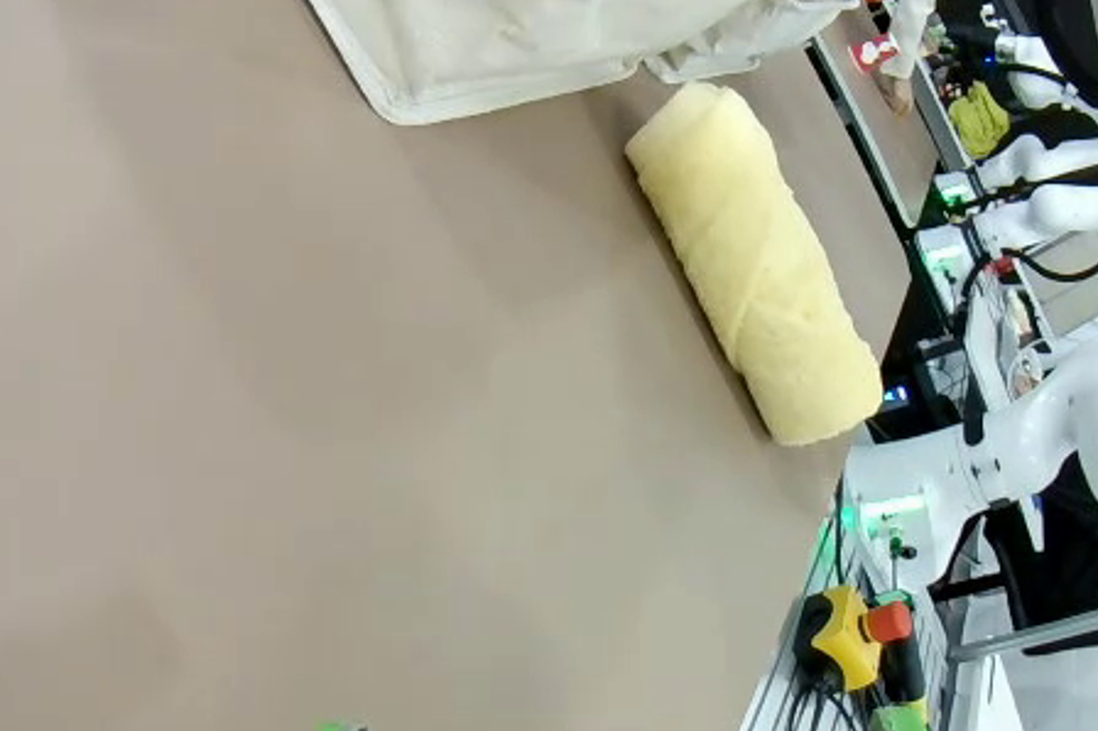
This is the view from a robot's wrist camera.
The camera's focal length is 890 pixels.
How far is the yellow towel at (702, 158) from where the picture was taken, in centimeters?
Maybe 47.0 centimeters.
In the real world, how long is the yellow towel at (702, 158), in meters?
Approximately 0.218 meters.
